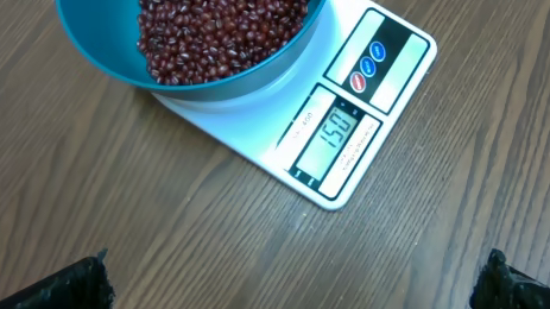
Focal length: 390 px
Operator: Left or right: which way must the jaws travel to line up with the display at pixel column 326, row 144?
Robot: Right!
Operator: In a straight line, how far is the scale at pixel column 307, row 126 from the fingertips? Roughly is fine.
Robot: About 187 millimetres straight-line.
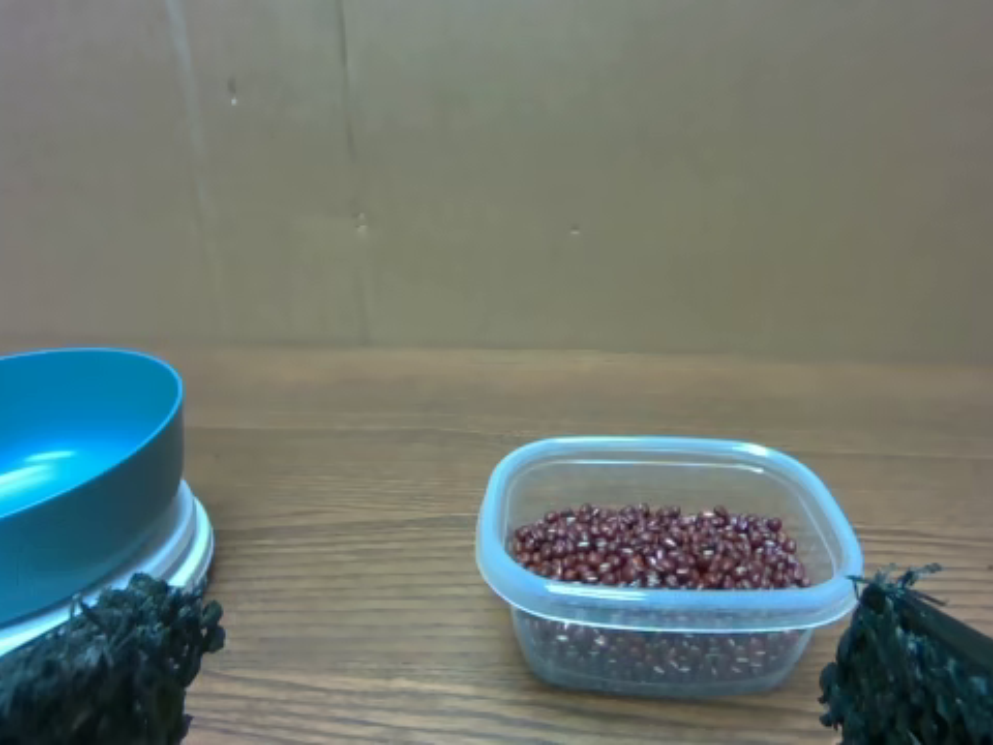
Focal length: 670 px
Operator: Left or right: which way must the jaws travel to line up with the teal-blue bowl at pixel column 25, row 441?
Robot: Left!
